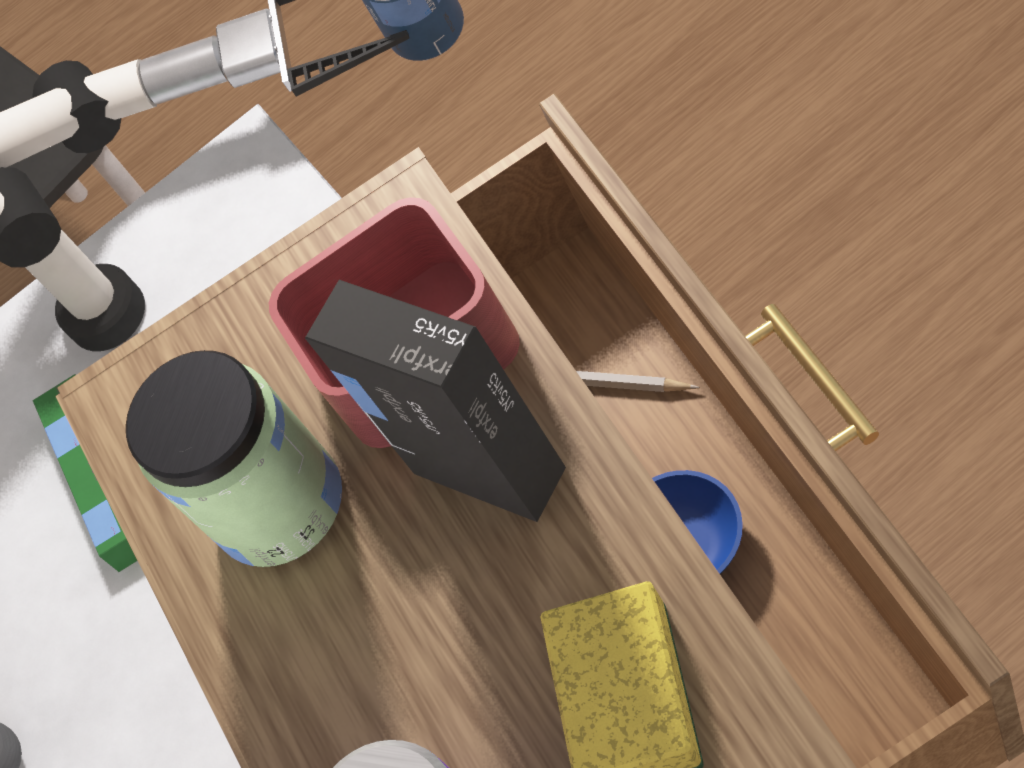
By my estimate, the jar at [233, 458] is 1.02 metres from the camera.
By my estimate, the box at [437, 398] is 0.96 metres from the camera.
By my estimate, the surface at [395, 137] is 2.84 metres from the camera.
By my estimate, the sponge at [620, 682] is 0.99 metres from the camera.
By my estimate, the surface at [173, 136] is 2.97 metres from the camera.
By my estimate, the surface at [125, 304] is 1.77 metres from the camera.
